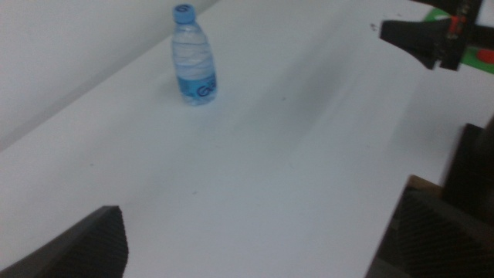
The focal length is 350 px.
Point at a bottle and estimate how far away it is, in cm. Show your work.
Location: (193, 55)
Opposite edges: (172, 58), (210, 50)
Size in pixels = √((210 − 172)² + (58 − 50)²) = 39 px
Real size ≈ 5.8 cm
Distance from the camera = focal length × real size ÷ size in pixels = 350 × 5.8 ÷ 39 = 52.1 cm
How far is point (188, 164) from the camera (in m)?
0.530
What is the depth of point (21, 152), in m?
0.552
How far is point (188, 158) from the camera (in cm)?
53.6
